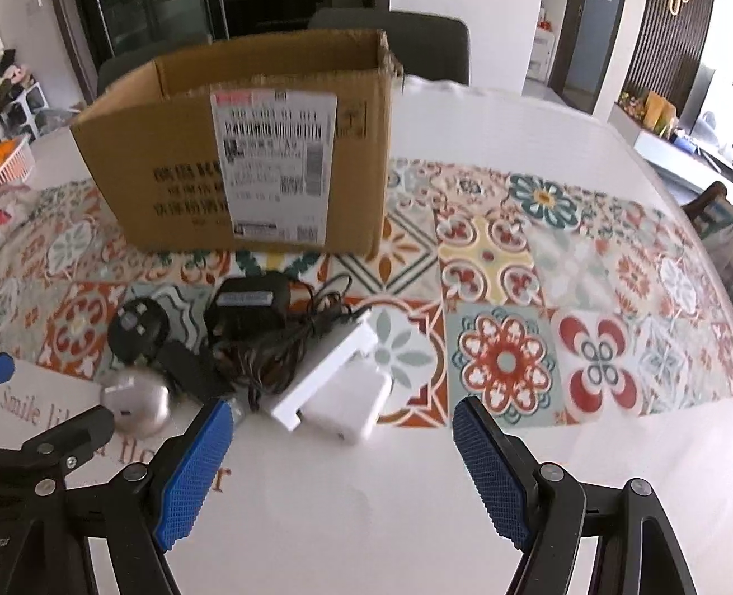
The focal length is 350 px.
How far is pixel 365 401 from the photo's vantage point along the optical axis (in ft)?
0.615

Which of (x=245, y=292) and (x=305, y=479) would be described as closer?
(x=305, y=479)

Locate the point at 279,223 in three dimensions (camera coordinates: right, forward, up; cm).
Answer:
(-6.5, 25.0, 5.6)

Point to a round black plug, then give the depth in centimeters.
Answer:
[139,330], 21.1 centimeters

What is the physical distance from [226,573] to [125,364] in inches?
6.90

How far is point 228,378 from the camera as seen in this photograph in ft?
0.664

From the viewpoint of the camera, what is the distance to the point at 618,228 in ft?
1.091

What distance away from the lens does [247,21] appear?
2.042m

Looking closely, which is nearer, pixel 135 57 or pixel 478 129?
pixel 478 129

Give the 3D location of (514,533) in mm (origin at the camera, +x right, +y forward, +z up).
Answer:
(37, 63, -55)

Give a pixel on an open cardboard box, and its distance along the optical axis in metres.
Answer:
(248, 155), 0.199 metres

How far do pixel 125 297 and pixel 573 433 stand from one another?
38.3 cm

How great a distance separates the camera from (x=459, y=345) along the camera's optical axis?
24.2 centimetres

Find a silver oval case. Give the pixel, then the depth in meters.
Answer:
(136,401), 0.178 meters

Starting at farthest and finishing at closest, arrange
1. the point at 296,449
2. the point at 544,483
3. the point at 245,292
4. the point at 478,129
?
the point at 478,129 > the point at 245,292 > the point at 296,449 > the point at 544,483

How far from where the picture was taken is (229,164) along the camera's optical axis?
20.3 centimetres

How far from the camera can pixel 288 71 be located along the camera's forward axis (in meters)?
0.271

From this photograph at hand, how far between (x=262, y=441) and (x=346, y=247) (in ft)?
0.518

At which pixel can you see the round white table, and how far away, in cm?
(394, 541), 16.7 cm

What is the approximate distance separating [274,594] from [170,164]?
0.289m

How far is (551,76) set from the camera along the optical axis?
8.619 ft
